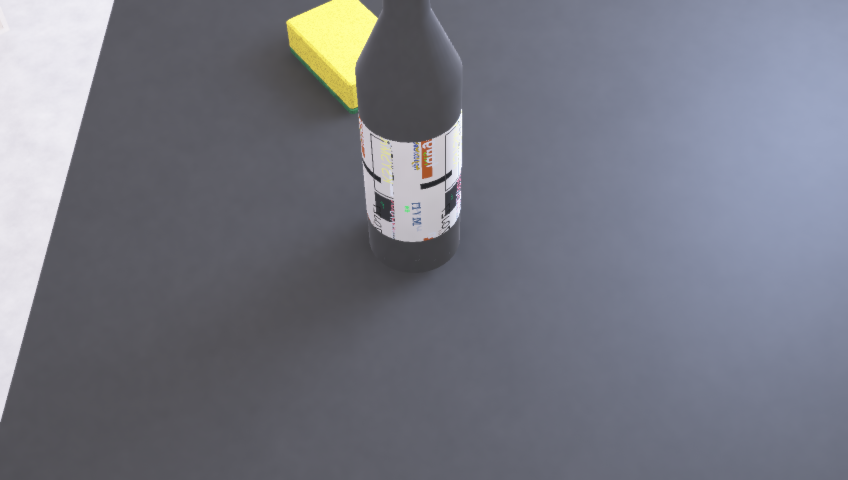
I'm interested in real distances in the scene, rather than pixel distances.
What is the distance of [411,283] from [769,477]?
307 mm

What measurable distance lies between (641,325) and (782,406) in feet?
0.392

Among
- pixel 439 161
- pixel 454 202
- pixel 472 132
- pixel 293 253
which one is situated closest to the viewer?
pixel 439 161

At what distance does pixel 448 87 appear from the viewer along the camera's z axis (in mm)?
734

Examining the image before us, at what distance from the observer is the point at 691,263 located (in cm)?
87.3

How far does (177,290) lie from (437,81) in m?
0.290

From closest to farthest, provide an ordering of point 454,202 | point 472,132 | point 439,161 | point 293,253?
point 439,161
point 454,202
point 293,253
point 472,132

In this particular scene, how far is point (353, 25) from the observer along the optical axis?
1.014 m

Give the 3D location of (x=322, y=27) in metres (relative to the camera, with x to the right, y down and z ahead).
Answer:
(-0.096, -0.202, 1.013)

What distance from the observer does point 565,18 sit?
42.35 inches

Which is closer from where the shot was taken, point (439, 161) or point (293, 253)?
point (439, 161)

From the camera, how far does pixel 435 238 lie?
844 mm

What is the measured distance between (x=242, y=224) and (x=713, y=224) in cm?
39.8

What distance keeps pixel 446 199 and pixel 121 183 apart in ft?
1.015

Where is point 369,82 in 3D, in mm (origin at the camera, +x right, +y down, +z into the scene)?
(-37, -108, 732)

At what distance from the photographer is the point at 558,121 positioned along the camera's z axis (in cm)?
98.1

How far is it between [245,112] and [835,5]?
23.70 inches

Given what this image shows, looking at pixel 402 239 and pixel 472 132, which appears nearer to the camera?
pixel 402 239

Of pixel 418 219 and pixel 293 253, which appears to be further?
pixel 293 253

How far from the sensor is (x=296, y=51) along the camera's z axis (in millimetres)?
1034

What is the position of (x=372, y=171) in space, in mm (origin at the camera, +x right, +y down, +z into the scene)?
(-38, -51, 798)

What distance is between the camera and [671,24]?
106.7 cm

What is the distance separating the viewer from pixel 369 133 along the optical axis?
767 millimetres
